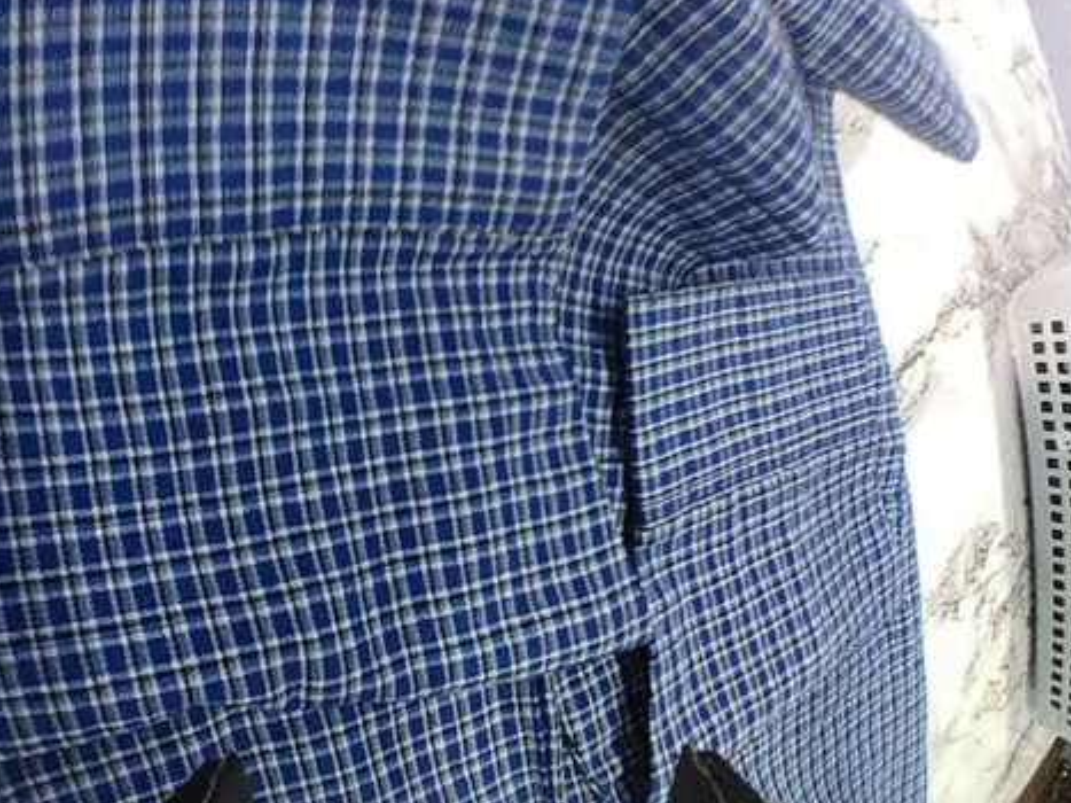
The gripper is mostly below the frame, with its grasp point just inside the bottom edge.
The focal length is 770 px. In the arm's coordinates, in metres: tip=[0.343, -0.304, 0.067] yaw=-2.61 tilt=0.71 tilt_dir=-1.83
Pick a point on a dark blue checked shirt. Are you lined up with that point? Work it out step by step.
Dark blue checked shirt: pixel (352, 375)
Spot straight below the gripper: (335, 705)
Offset right in the picture ≈ 0.004 m
Offset up in the picture ≈ 0.059 m
Picture right, in the arm's axes = (cos(yaw), sin(yaw)) = (cos(-2.61), sin(-2.61)) = (-0.862, -0.507)
Picture up, in the arm's axes = (-sin(yaw), cos(yaw)) = (0.507, -0.862)
Move = offset right × picture right + offset up × picture up = 0.004 × (-0.862, -0.507) + 0.059 × (0.507, -0.862) = (0.026, -0.053) m
Goal = tip + move = (0.343, -0.304) + (0.026, -0.053) = (0.369, -0.357) m
Distance to move = √(0.026² + (-0.053)²) = 0.059 m
Lined up (within 0.02 m)? 0.059 ≥ 0.02, so no
